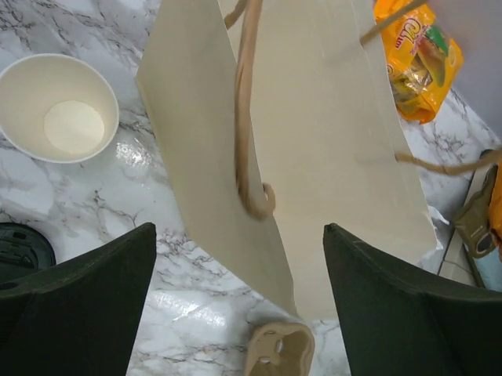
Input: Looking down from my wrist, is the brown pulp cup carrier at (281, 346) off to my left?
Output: no
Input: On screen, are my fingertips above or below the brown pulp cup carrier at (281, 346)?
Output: The fingertips appear above the brown pulp cup carrier at (281, 346) in the frame.
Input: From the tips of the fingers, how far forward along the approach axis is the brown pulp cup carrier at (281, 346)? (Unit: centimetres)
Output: Looks like 3.7 centimetres.
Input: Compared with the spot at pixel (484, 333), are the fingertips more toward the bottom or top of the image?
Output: The fingertips are closer to the top edge than the spot at pixel (484, 333).
